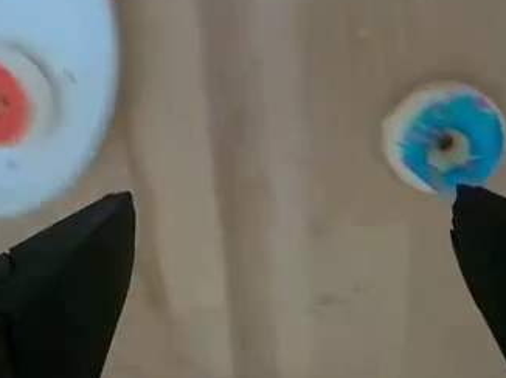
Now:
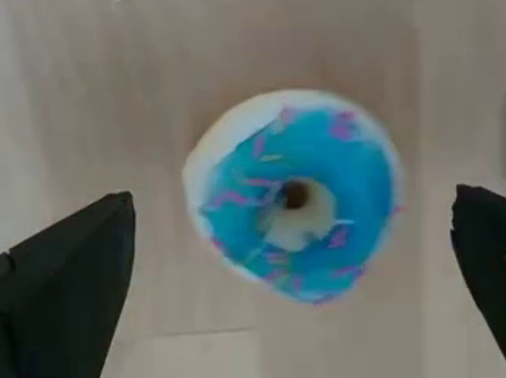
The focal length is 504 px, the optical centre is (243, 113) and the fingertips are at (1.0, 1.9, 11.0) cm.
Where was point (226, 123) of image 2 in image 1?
[414, 97]
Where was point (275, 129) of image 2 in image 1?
[443, 100]
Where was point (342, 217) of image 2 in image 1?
[473, 154]
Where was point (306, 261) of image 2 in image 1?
[451, 173]
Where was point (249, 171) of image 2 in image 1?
[428, 123]
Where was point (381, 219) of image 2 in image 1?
[496, 156]
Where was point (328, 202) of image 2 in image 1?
[465, 146]
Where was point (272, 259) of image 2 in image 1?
[431, 173]
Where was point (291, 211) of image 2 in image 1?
[441, 151]
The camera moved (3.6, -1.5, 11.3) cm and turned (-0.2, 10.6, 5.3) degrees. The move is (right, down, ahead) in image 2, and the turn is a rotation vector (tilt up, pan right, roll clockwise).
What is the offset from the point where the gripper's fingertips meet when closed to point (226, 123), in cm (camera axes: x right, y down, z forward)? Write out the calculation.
In image 1: (414, 97)
Lens distortion: small
Without the rotation = (414, 97) rotated by (0.2, -10.6, -5.3) degrees = (313, 85)
Disparity in x = 313 - 226 = 87 px
Pixels from centre = 313 - 243 = 70 px
Depth = (focal length * move right - pixels from centre * move ahead) / disparity = (504 * 3.6 - 70 * 11.3) / 87 = (1814.4 - 791) / 87 = 1023.4 / 87 = 11.8 cm
Right of the camera = (x - centre x) * depth / focal length = (226 - 243) * 11.8 / 504 = -0.4 cm
Down from the camera = (y - centre y) * depth / focal length = (123 - 113) * 11.8 / 504 = 0.2 cm
Offset = (right, down, depth) - fingertips = (-0.4, 0.2, 11.8) - (1.0, 1.9, 11.0) = (-1.4, -1.7, 0.8) cm
Would closing now pinch that exact spot? maybe
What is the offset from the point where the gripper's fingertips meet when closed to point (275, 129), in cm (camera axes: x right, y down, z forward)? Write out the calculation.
In image 1: (443, 100)
Lens distortion: small
Without the rotation = (443, 100) rotated by (0.2, -10.6, -5.3) degrees = (340, 86)
Disparity in x = 340 - 275 = 65 px
Pixels from centre = 340 - 243 = 97 px
Depth = (focal length * move right - pixels from centre * move ahead) / disparity = (504 * 3.6 - 97 * 11.3) / 65 = (1814.4 - 1096.1) / 65 = 718.3 / 65 = 11.1 cm
Right of the camera = (x - centre x) * depth / focal length = (275 - 243) * 11.1 / 504 = 0.7 cm
Down from the camera = (y - centre y) * depth / focal length = (129 - 113) * 11.1 / 504 = 0.4 cm
Offset = (right, down, depth) - fingertips = (0.7, 0.4, 11.1) - (1.0, 1.9, 11.0) = (-0.3, -1.5, 0.1) cm
Would closing now pinch that exact spot? maybe
